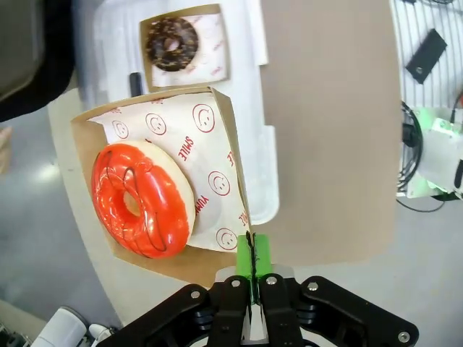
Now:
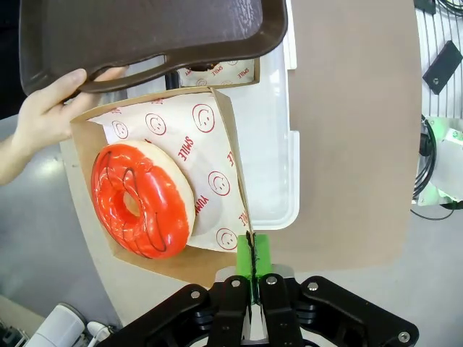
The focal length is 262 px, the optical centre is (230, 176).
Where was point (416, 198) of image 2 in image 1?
[404, 190]
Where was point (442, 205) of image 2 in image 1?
[433, 197]
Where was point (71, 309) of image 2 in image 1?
[73, 312]
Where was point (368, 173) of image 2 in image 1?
[348, 166]
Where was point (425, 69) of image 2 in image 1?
[408, 58]
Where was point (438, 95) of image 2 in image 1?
[422, 84]
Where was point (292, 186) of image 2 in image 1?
[270, 181]
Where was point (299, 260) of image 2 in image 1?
[283, 255]
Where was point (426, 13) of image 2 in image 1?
[406, 2]
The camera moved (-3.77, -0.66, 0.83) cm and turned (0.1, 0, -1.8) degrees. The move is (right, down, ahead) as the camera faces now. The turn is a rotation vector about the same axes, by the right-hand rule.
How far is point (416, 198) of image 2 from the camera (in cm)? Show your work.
Same point in image 1: (404, 190)
Lens distortion: too large to triangulate
Depth ≈ 55.2 cm
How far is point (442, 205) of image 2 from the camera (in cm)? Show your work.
Same point in image 1: (433, 197)
Lens distortion: too large to triangulate
Depth ≈ 55.7 cm
